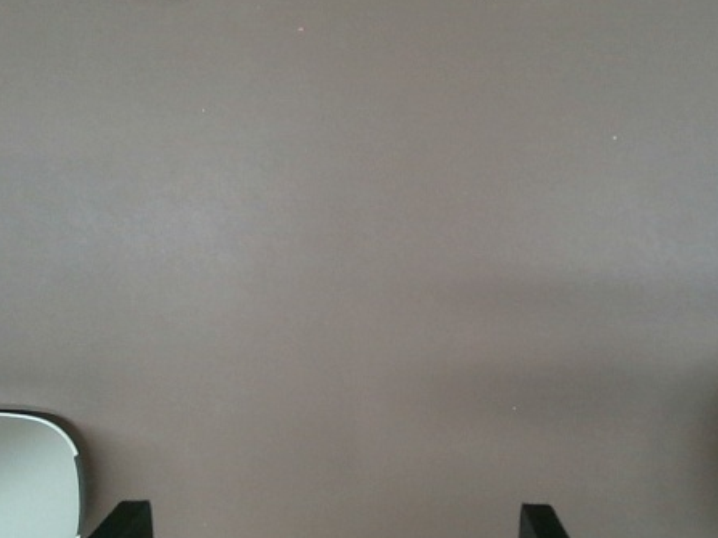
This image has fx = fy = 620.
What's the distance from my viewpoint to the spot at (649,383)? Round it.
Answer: approximately 0.53 m
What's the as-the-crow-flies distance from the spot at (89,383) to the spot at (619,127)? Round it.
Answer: approximately 0.50 m
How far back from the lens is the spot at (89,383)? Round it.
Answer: approximately 0.53 m
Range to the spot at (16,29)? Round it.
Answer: approximately 0.52 m
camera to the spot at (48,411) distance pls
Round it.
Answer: approximately 0.53 m
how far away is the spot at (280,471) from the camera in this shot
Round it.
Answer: approximately 0.53 m
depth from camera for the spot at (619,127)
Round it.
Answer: approximately 0.52 m
